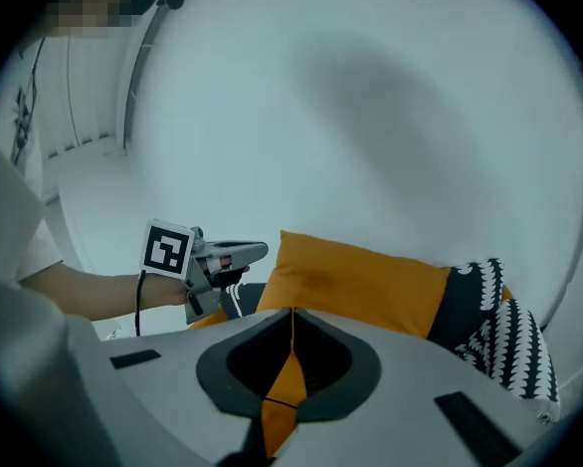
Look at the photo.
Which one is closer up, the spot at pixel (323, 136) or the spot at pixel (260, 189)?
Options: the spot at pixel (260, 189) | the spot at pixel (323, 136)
the spot at pixel (323, 136)
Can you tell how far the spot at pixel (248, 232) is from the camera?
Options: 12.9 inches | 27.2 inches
27.2 inches
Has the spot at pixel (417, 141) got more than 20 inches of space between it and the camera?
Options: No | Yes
No
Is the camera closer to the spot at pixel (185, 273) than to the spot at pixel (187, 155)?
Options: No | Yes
Yes
